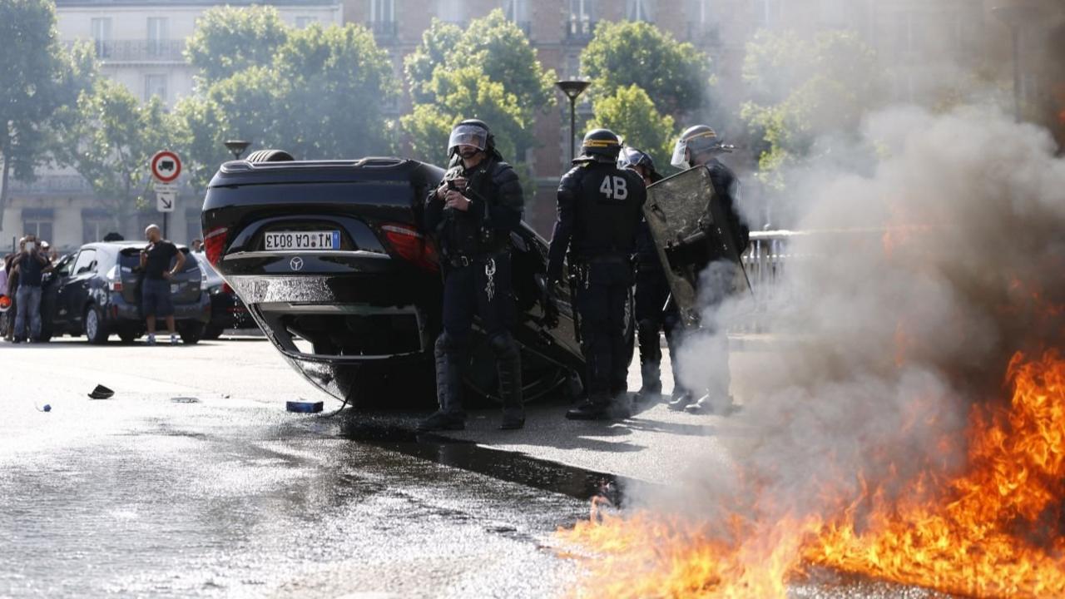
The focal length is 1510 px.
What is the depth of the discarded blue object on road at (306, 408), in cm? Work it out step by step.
Edges: (285, 406), (323, 407)
True span ≈ 25.5 cm
Apparent span = √((323 - 285)² + (407 - 406)²) = 38 px
Distance from the camera = focal length · true span / apparent span = 1510 · 25.5 / 38 = 1013.3 cm
